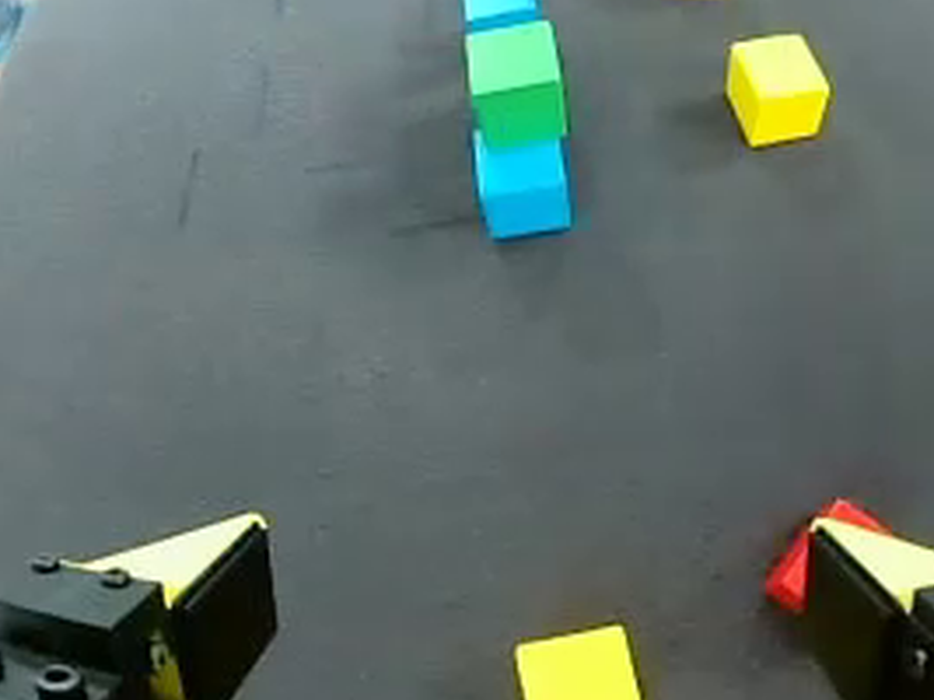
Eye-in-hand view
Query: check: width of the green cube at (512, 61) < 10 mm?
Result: No
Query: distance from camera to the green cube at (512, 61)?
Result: 241 mm
